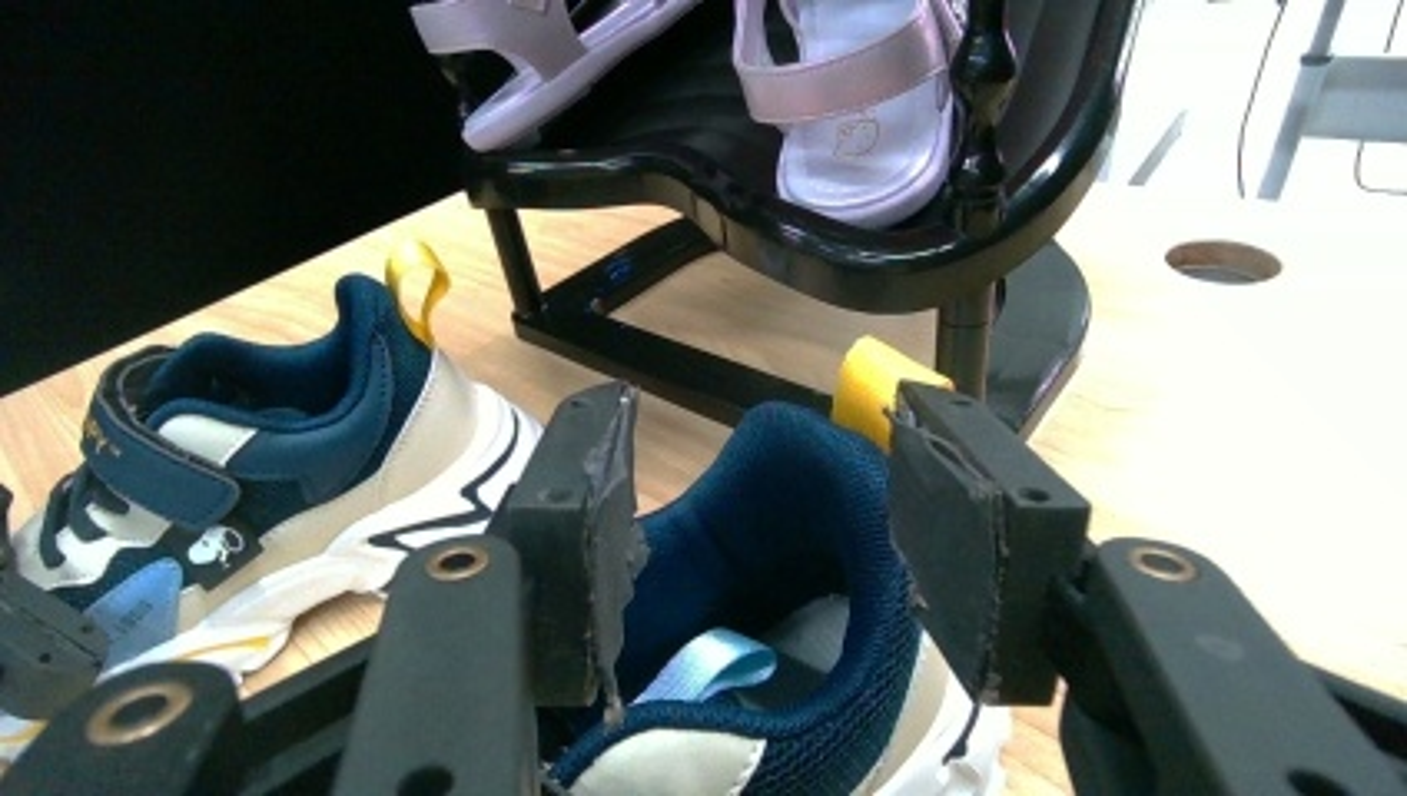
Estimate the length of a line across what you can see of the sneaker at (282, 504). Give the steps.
Actual size ~ 9.9 cm
Edges: (185, 346), (336, 592)
Size in pixels = sqrt((336 - 185)**2 + (592 - 346)**2) = 289 px
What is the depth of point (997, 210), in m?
0.20
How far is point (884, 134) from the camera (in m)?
0.22
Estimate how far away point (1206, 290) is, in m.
0.35
